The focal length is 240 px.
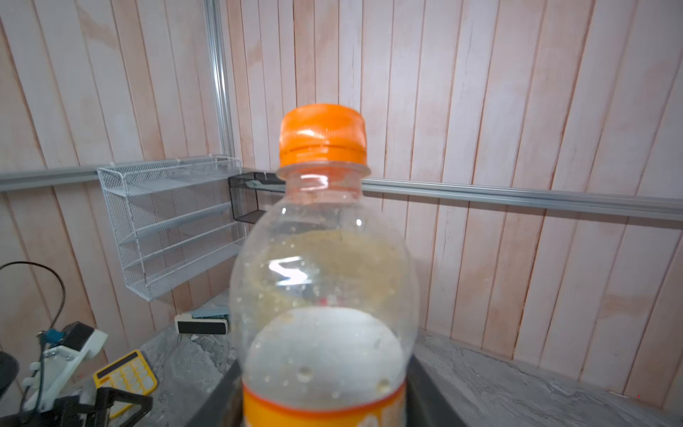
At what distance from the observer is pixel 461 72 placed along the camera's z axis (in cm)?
52.4

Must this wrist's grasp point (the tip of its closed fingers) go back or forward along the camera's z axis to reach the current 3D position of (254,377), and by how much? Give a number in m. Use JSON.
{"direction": "back", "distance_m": 0.035}

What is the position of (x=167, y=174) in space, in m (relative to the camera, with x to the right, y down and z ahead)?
(-0.418, -0.086, 0.638)

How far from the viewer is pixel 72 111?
53.4cm

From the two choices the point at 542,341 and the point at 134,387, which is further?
the point at 542,341

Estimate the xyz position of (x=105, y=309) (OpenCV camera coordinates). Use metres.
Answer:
(-0.575, 0.246, 0.626)

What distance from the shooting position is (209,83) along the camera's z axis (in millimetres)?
795

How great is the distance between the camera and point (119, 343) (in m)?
0.660

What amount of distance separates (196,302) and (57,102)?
2.102ft

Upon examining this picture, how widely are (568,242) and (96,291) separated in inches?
43.38

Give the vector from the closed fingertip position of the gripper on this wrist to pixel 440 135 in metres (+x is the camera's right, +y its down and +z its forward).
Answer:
(0.279, -0.216, 0.478)

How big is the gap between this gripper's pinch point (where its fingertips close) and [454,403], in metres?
0.563

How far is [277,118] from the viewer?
30.35 inches

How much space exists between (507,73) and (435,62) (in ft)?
0.473

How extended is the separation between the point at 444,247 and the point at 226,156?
0.757 metres

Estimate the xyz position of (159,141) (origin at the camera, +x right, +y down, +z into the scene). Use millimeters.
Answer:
(-477, -183, 693)

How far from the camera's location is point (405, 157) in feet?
2.038

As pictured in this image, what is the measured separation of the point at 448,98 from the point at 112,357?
1.066 m

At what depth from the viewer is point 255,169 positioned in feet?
2.796

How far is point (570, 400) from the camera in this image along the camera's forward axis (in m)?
0.481

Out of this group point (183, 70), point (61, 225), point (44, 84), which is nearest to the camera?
point (44, 84)

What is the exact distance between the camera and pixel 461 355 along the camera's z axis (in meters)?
0.580

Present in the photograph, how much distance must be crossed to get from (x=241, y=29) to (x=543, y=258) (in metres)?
1.006

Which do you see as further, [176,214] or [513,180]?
[176,214]

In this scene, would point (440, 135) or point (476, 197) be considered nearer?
point (476, 197)

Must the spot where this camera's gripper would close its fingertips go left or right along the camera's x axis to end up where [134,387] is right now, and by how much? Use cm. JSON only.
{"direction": "left", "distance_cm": 40.7}

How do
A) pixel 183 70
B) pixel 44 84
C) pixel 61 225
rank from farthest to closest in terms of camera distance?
1. pixel 183 70
2. pixel 61 225
3. pixel 44 84
